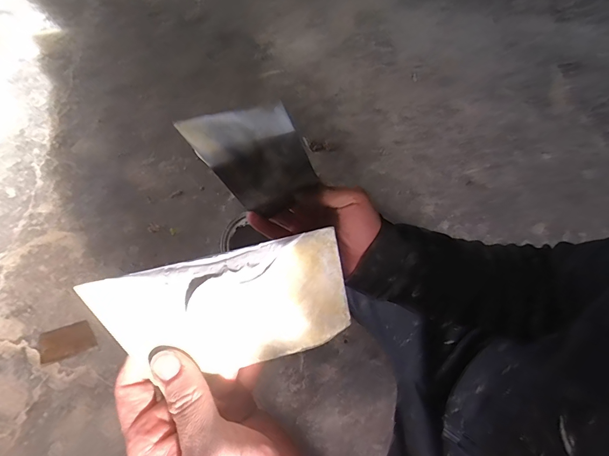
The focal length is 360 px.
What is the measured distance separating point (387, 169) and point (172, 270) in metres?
0.905

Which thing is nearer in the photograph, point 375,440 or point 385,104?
point 375,440

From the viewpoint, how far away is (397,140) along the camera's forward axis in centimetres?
104.3

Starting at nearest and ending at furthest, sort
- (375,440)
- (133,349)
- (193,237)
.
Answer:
(133,349), (375,440), (193,237)

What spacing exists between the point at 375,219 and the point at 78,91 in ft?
3.799

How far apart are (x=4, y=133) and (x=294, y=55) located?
3.018 ft

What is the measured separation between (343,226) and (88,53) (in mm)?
1215

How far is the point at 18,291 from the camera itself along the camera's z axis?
90.9 centimetres

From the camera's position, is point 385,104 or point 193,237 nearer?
point 193,237

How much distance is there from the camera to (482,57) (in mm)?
1186

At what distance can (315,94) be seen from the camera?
3.735 feet

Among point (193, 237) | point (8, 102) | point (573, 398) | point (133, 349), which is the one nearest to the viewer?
point (133, 349)

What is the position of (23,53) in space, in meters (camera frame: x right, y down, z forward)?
(-0.897, -0.559, 1.168)

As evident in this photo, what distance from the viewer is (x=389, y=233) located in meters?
0.374

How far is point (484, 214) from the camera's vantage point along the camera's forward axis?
1.002m

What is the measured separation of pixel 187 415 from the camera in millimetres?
194

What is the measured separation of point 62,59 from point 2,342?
864 millimetres

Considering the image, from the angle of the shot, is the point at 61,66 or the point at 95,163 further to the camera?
the point at 61,66

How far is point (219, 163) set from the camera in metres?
0.293

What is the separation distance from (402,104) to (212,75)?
0.612m

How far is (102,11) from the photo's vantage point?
4.100 ft

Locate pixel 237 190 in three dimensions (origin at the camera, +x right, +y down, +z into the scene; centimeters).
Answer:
(-6.0, -3.4, 32.6)

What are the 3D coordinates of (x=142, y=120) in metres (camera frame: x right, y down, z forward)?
(-0.478, -0.317, 1.076)
